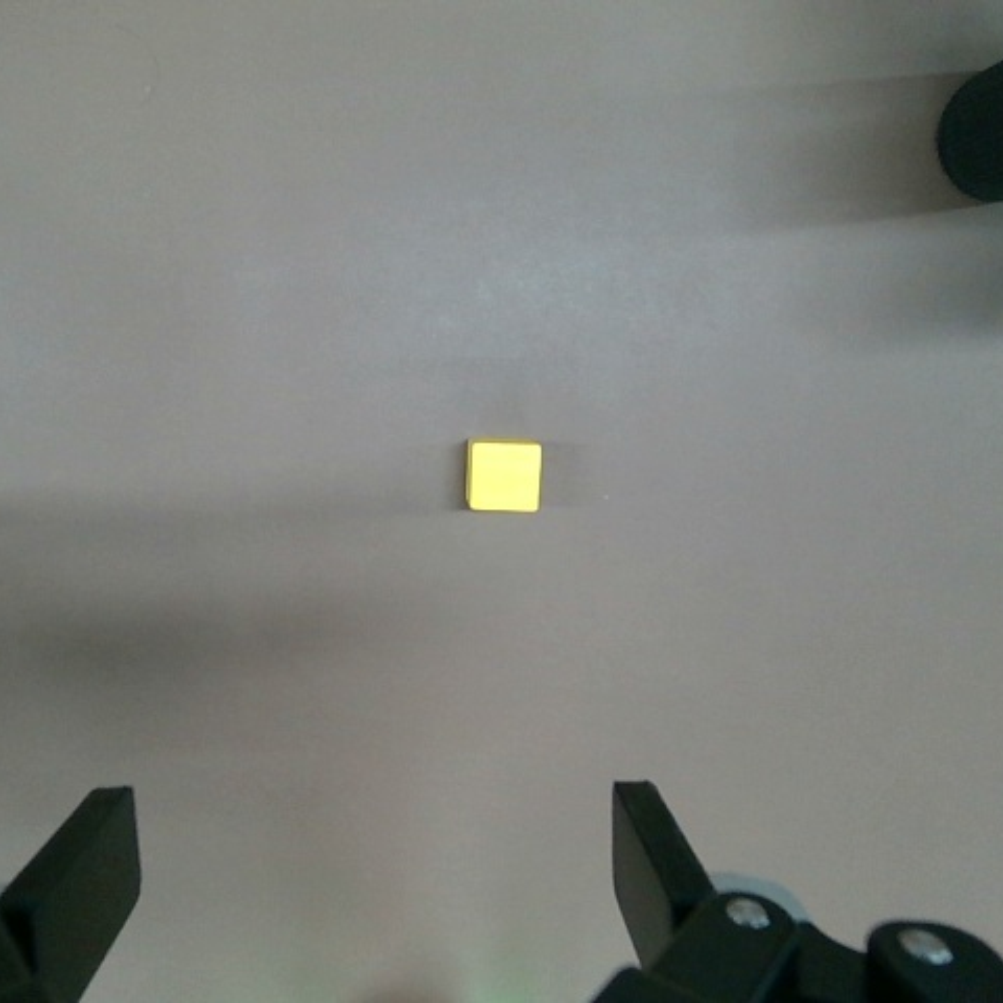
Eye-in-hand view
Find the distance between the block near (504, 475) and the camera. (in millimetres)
I'd say 590 mm.

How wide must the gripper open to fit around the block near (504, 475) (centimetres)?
Roughly 5.5 cm.

